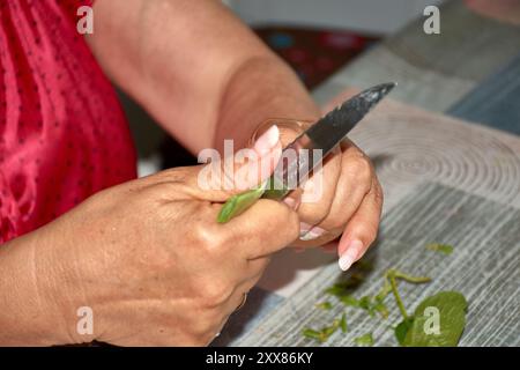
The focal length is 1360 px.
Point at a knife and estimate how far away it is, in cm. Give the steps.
Pixel: (310, 142)
Edges: (217, 221), (393, 82)
Span in pixels = sqrt((393 - 217)^2 + (221 - 82)^2) = 224 px
Real span ≈ 13.0 cm
Distance from the camera = focal length * real span / span in pixels = 1360 * 13.0 / 224 = 78.9 cm
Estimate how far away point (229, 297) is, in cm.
78.1
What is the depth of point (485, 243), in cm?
101.5
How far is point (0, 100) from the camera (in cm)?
97.3
